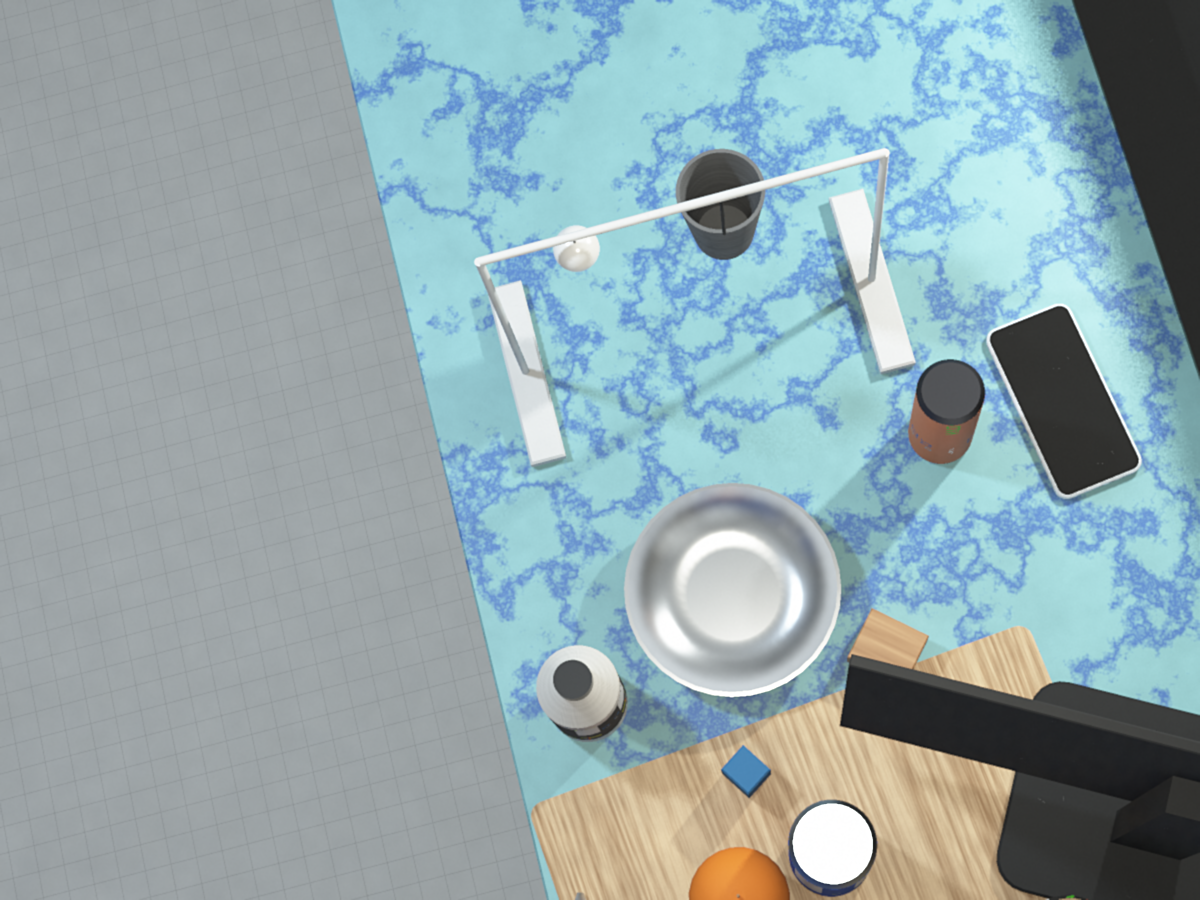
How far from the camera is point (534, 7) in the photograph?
1964mm

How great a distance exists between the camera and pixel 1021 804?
68.86 inches

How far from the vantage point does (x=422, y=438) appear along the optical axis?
271.9 centimetres

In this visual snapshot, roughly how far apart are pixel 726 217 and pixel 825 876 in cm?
51.9

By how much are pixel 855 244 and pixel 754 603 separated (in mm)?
318

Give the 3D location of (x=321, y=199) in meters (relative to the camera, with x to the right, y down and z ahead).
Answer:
(-0.353, -0.317, 2.807)

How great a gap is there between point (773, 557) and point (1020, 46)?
49.9 centimetres

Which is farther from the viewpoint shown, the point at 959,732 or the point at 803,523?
the point at 803,523

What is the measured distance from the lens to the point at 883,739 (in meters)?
1.78

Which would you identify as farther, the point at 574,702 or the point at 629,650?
the point at 629,650

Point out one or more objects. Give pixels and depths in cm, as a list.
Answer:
- ball (577,252): 160.7 cm
- can (946,411): 170.5 cm

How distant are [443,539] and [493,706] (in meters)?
0.21

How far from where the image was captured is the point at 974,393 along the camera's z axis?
1.71 m

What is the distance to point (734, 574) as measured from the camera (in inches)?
71.66

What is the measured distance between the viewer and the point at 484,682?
2.64 m

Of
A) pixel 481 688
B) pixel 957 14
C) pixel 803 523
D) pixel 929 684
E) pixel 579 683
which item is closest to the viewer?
pixel 929 684

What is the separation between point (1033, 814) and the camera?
174.6 centimetres

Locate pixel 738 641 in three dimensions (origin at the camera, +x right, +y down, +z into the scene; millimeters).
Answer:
(113, 156, 1806)
